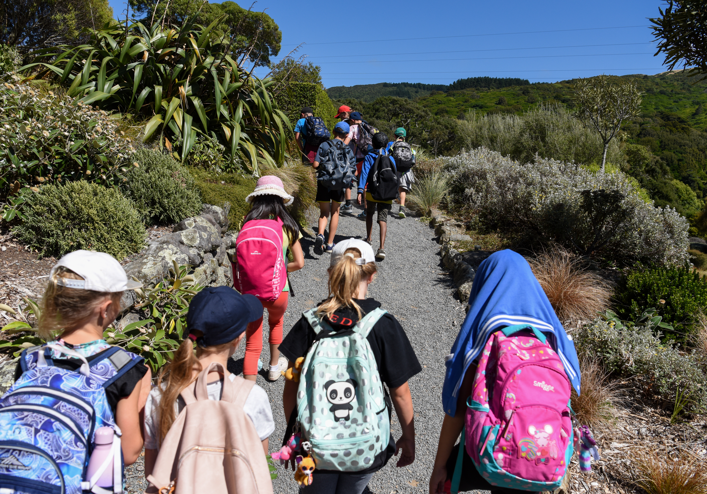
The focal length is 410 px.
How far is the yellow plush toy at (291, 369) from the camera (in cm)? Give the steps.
Edges: (301, 356), (296, 382)
Actual size ≈ 10.7 cm
Apparent size = sqrt((301 - 296)^2 + (382 - 356)^2) = 26 px
Depth = focal length * actual size / apparent size = 410 * 10.7 / 26 = 168.7 cm
